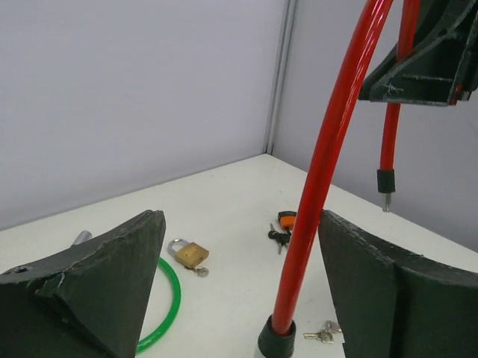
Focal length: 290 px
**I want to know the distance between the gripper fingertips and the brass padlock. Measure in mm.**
I estimate 393mm.

